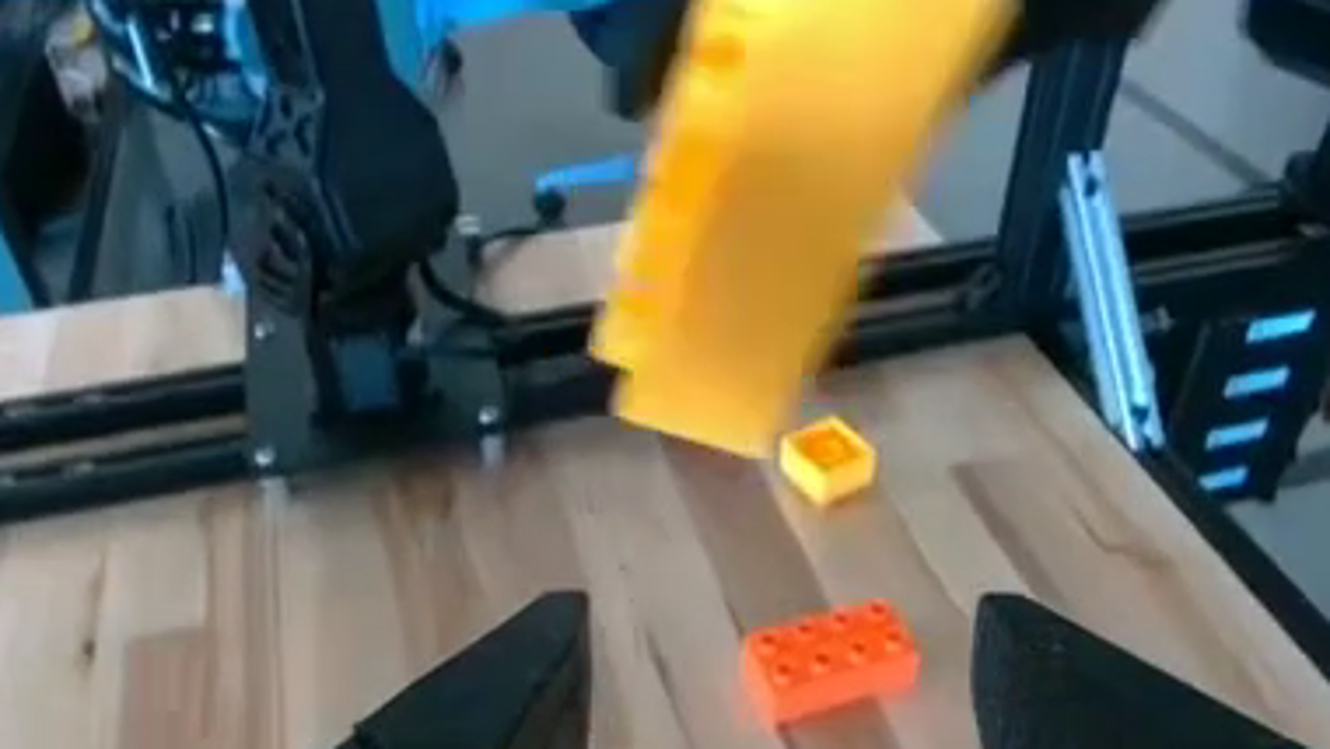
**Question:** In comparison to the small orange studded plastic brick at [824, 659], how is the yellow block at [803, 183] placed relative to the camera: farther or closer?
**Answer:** closer

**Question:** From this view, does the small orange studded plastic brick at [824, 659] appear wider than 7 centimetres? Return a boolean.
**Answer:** False

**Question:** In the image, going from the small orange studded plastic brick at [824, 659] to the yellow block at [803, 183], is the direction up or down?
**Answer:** up

